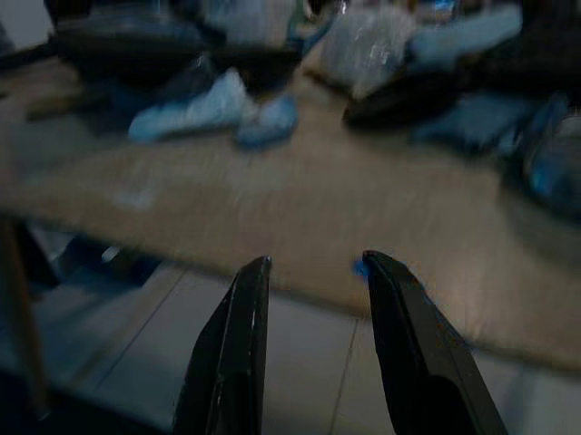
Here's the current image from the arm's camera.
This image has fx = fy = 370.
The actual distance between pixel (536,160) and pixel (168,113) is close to two hundred eighty-three millimetres.
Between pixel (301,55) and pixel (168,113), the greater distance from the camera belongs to pixel (301,55).
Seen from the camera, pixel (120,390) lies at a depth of eight hundred ninety-eight millimetres.
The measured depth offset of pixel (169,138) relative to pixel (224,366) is two hundred forty-one millimetres.
